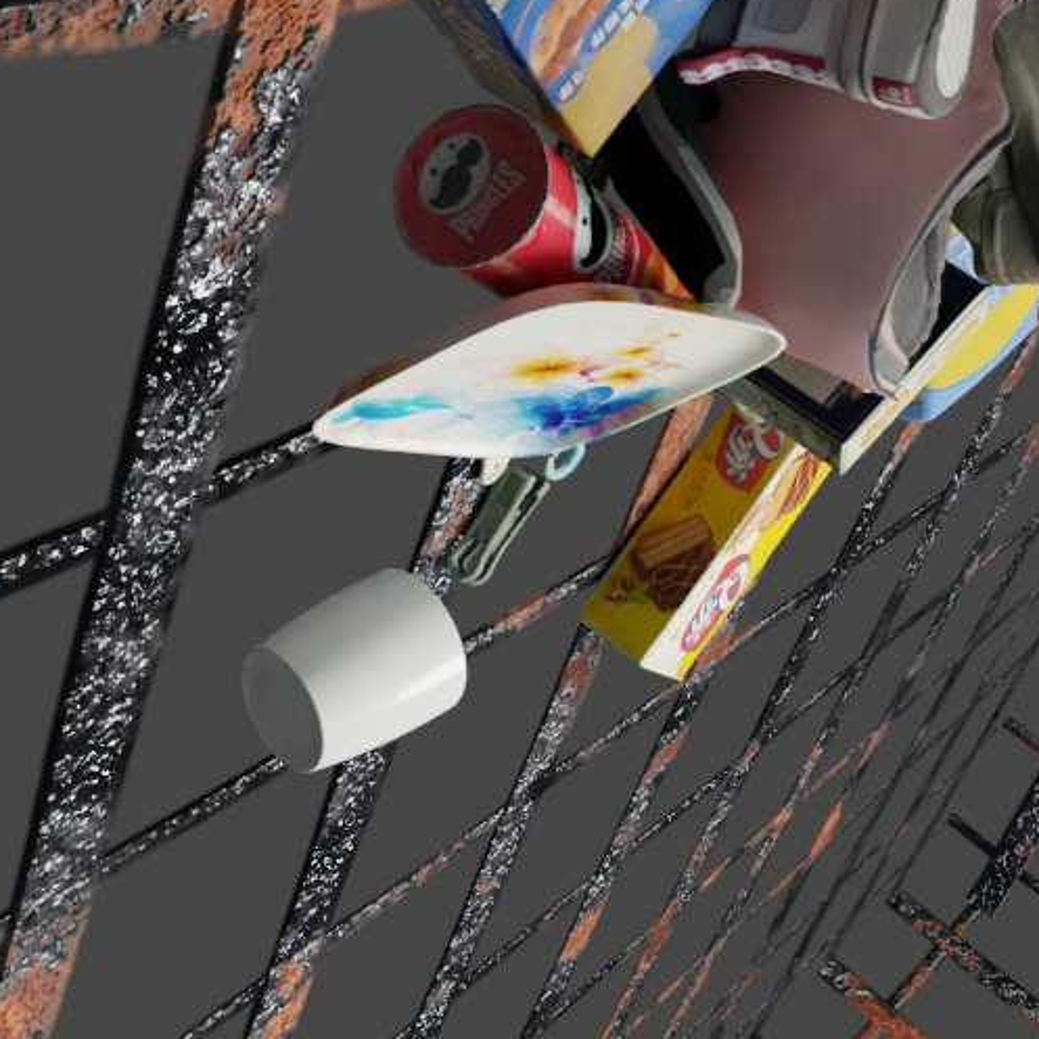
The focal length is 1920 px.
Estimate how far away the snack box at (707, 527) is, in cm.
136.0
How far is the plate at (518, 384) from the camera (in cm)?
90.3
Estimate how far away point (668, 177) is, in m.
0.85
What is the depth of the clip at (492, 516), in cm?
110.7
